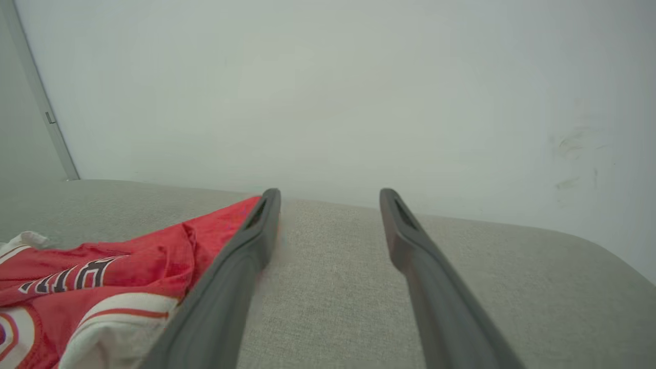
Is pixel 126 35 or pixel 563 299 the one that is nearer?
pixel 563 299

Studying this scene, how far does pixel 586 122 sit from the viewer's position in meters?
0.471

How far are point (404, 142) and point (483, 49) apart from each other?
0.226 meters

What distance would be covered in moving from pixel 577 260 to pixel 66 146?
133.4 cm

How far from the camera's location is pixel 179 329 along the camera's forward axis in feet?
0.184

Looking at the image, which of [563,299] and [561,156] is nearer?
[563,299]

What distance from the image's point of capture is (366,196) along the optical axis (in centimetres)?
63.2

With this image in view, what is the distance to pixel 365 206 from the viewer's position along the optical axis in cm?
64.1

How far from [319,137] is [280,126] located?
100 mm

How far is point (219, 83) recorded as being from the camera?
603mm

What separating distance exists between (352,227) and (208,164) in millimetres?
503

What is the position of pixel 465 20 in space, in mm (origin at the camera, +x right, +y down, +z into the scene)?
(260, -302, 455)

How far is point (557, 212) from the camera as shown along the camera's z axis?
21.47 inches

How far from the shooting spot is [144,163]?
2.473 feet

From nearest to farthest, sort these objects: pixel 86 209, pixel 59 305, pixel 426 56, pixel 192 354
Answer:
pixel 192 354 → pixel 59 305 → pixel 86 209 → pixel 426 56

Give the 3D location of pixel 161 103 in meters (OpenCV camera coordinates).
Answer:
(-0.440, -0.211, 0.659)

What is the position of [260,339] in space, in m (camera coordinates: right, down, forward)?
(-0.057, 0.137, 0.215)

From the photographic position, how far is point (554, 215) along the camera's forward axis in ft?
1.802

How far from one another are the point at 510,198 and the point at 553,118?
0.185 metres

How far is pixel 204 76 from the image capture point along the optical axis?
1.986ft

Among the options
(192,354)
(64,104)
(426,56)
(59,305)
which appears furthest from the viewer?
(64,104)

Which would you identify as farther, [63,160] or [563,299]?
[63,160]

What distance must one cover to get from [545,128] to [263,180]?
0.650 m
